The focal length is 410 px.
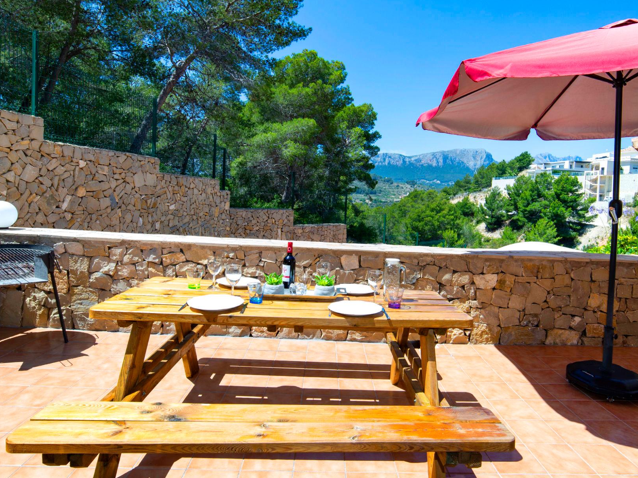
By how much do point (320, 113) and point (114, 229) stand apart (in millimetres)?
10231

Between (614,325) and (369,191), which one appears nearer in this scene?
(614,325)

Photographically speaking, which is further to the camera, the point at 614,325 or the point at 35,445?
the point at 614,325

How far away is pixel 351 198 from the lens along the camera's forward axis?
2055 cm

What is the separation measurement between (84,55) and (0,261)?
7521mm

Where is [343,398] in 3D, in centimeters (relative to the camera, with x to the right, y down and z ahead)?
(15, 98, 254)

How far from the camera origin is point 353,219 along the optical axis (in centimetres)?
1920

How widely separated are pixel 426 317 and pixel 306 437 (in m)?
0.91

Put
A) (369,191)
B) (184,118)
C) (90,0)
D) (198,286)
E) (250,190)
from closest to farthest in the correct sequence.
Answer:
(198,286) < (90,0) < (184,118) < (250,190) < (369,191)

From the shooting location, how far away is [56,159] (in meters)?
6.07

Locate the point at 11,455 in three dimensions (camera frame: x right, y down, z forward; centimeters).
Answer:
(-141, 99, 187)

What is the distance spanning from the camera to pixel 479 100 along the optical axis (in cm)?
336

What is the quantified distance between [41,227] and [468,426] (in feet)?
21.1

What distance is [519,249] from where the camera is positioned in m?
4.64

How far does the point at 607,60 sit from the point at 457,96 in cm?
121

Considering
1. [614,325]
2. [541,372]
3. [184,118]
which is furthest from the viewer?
[184,118]

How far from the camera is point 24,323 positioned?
350cm

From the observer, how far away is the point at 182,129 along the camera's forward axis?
11.4m

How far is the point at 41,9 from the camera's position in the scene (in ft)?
25.4

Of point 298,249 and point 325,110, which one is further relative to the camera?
point 325,110

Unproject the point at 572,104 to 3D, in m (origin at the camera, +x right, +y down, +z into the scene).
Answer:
(2.14, -1.14, 3.52)

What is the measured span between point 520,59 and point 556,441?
80.6 inches

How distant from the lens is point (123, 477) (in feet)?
5.87
